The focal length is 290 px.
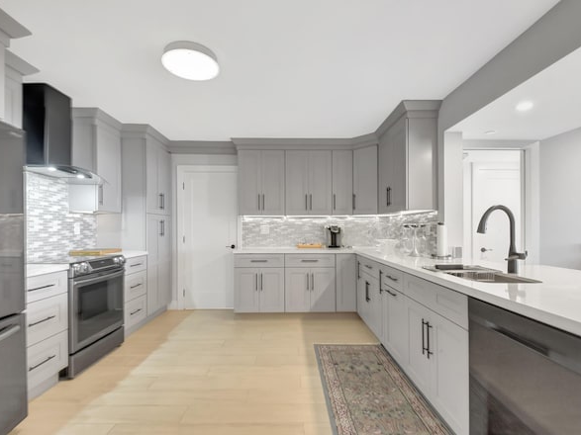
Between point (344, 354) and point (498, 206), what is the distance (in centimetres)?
185

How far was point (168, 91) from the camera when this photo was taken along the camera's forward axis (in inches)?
104

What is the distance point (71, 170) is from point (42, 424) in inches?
77.4

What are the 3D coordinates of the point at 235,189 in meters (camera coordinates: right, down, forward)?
(-0.86, -0.44, 4.44)

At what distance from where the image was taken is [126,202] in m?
3.61

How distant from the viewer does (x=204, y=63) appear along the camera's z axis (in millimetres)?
2032

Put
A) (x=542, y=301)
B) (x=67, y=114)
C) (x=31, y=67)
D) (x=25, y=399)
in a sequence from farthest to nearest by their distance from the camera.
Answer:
(x=67, y=114), (x=31, y=67), (x=25, y=399), (x=542, y=301)

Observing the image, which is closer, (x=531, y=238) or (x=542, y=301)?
(x=542, y=301)

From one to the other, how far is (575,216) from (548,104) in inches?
61.6

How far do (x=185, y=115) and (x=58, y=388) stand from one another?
9.09 ft

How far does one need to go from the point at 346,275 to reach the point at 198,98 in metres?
2.79

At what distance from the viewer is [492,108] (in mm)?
2226

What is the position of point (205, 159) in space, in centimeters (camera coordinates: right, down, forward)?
(-131, -89, 440)

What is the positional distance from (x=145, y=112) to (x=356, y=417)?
3.46m

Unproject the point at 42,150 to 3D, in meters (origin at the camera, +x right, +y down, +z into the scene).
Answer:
(-2.13, -0.57, 2.44)

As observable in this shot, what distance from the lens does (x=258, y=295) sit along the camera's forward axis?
3.87 meters

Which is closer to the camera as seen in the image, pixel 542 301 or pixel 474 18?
pixel 542 301

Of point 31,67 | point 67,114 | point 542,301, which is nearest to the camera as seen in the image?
point 542,301

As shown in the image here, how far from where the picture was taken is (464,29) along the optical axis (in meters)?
1.79

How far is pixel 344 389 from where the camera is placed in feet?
7.14

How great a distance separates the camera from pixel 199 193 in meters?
4.41

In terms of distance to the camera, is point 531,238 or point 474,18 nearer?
point 474,18

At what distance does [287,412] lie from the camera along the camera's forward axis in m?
1.92
